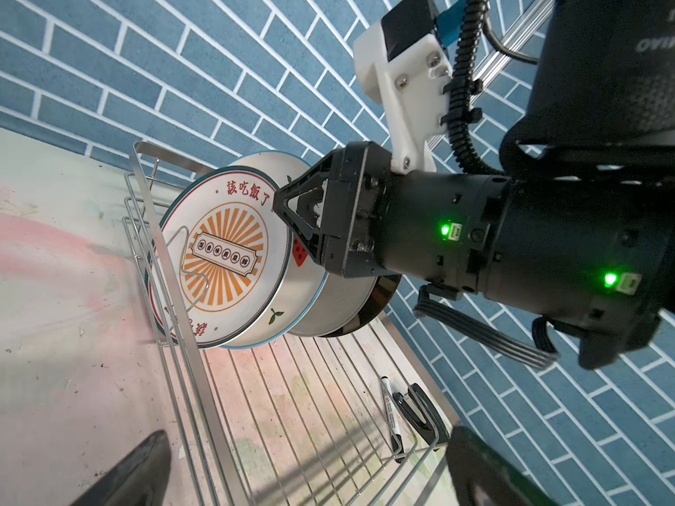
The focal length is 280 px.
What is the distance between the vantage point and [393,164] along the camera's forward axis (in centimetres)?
16.8

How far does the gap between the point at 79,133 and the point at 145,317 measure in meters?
0.305

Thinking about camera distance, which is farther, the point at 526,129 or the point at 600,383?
the point at 600,383

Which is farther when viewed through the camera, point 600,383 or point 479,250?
point 600,383

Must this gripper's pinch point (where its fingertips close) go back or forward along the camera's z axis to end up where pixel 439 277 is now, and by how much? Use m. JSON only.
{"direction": "forward", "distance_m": 0.061}

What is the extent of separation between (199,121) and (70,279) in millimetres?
317

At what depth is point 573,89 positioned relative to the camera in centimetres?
10.9

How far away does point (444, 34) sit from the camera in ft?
0.568

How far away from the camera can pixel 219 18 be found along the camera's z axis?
1.319 ft

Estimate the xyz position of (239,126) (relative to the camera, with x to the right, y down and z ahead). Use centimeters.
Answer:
(-18.1, -21.2, 51.5)

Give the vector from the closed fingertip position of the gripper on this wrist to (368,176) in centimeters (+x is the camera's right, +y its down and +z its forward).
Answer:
(2.5, -9.4, 6.1)

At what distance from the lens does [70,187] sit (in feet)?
1.087

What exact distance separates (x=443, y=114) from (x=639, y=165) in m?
0.087

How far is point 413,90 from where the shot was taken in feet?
0.577

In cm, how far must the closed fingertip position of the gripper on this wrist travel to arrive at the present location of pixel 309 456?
26.9

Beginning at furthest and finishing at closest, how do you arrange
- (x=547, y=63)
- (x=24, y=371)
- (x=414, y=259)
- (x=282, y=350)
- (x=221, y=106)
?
(x=221, y=106)
(x=282, y=350)
(x=24, y=371)
(x=414, y=259)
(x=547, y=63)

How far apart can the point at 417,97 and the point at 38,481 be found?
0.327 meters

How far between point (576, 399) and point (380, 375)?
37.3 centimetres

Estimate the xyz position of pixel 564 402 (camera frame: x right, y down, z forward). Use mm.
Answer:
(430, 268, 570)

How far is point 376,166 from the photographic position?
0.503 ft

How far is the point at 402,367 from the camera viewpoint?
0.604 meters

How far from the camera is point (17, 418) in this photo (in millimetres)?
166

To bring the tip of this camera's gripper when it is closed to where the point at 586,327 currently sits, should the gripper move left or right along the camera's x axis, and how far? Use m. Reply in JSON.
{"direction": "right", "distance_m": 0.109}

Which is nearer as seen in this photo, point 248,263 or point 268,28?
point 248,263

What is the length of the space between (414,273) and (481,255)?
0.119ft

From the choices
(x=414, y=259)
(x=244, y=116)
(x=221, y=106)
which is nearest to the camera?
(x=414, y=259)

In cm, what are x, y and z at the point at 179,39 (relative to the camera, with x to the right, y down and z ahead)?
(-21.9, -27.3, 39.1)
